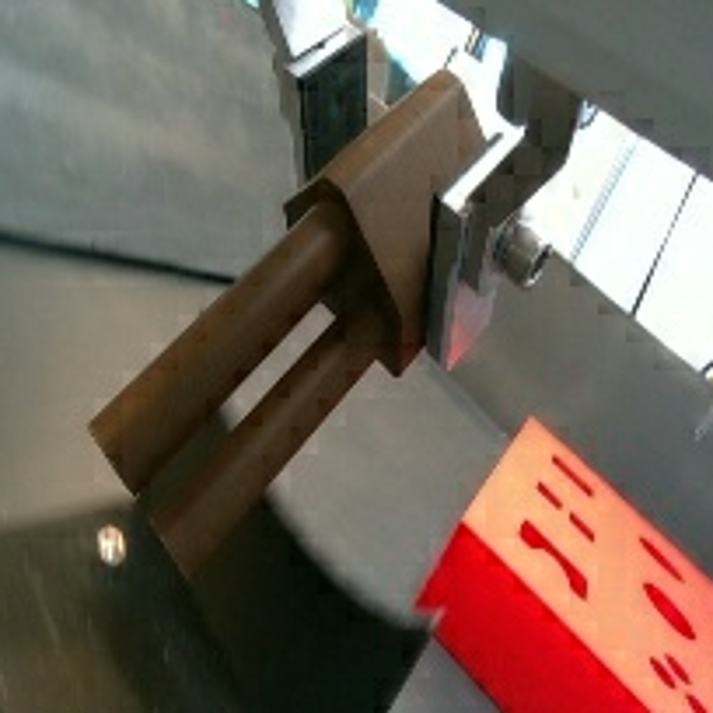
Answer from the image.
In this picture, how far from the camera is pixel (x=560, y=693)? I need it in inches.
around 10.0 in

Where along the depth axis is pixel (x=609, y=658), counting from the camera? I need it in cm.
around 24.9 cm

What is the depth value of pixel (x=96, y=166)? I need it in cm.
around 36.0 cm

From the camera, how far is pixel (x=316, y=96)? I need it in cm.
around 13.4 cm

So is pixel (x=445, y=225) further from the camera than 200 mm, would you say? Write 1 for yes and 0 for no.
0

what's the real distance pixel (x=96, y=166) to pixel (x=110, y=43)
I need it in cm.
around 7.4 cm

